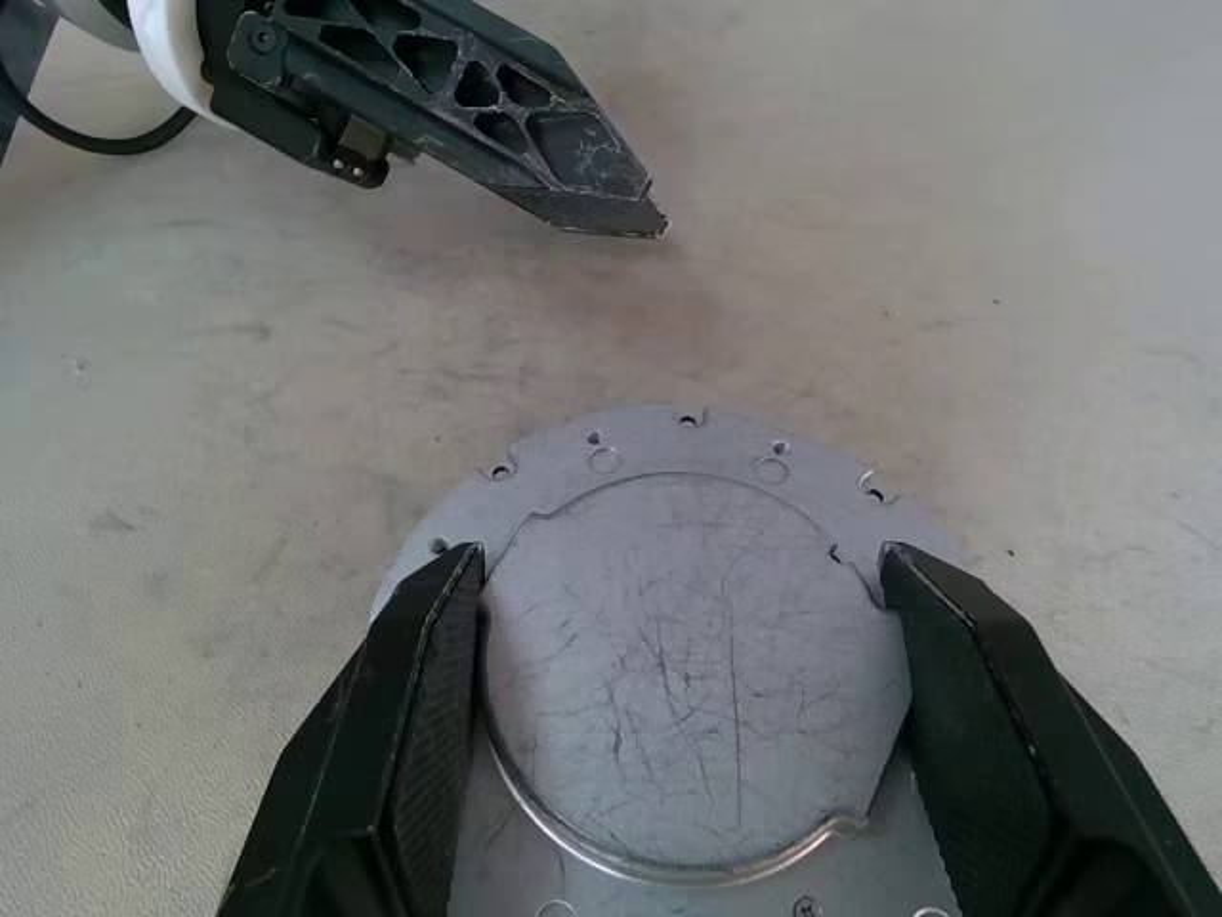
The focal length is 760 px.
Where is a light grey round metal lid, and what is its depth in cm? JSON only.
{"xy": [697, 673], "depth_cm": 9.3}
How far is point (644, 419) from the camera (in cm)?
12.1
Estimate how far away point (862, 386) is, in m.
0.146
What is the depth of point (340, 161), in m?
0.151
